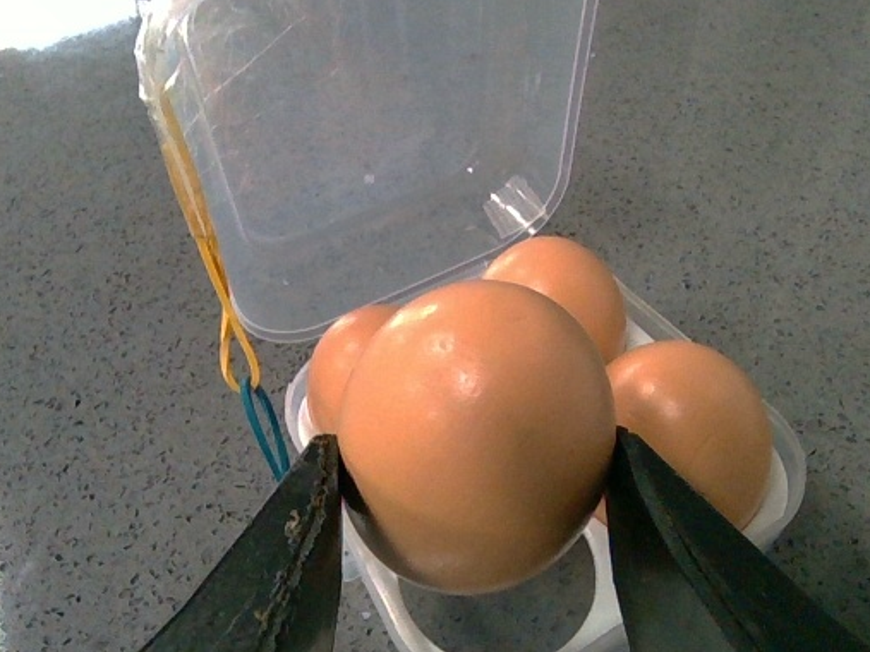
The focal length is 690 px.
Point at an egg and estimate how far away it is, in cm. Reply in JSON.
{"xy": [477, 429], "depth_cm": 8.8}
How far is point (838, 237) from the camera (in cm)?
24.7
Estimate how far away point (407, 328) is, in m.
0.097
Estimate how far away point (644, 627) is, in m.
0.082
